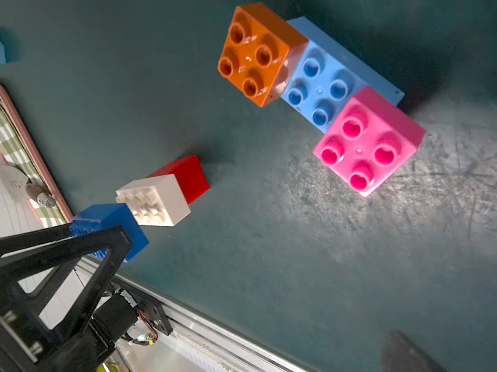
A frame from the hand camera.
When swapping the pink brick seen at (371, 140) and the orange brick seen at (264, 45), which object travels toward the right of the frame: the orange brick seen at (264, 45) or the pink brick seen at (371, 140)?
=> the orange brick
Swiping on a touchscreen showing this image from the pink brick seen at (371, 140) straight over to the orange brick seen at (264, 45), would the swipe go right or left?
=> left
